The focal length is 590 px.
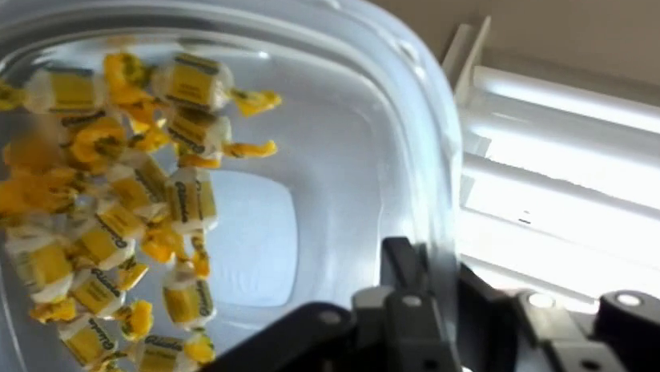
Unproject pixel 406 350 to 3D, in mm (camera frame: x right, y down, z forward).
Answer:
(13, 29, 102)

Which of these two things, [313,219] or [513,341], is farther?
[313,219]

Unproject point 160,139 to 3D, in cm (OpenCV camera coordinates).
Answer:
(-5.7, -1.6, 19.8)

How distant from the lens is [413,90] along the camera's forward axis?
174mm

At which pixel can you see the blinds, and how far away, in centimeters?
(641, 218), 91.8 centimeters

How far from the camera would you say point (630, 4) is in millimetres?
833

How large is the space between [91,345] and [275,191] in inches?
3.45

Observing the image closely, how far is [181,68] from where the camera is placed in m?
0.189

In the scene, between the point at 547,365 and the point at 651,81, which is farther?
the point at 651,81

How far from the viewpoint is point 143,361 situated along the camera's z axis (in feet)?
0.681

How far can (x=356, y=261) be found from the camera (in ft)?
0.723

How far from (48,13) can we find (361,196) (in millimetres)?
118

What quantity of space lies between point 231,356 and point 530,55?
0.907 m

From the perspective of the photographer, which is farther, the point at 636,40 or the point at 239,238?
the point at 636,40

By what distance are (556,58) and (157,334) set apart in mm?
841

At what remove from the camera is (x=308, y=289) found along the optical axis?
23.6 cm

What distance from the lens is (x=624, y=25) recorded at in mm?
850

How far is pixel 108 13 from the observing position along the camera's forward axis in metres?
0.184
